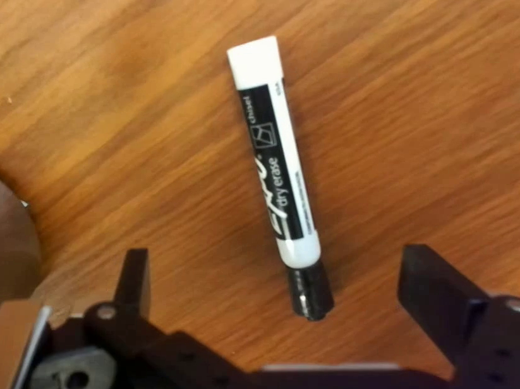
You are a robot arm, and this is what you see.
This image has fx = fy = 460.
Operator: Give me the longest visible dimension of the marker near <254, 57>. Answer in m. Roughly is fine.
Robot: It comes to about 0.13 meters.
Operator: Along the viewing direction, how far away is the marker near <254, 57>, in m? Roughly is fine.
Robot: Estimated at 0.18 meters.
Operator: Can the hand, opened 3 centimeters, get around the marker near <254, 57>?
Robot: Yes.
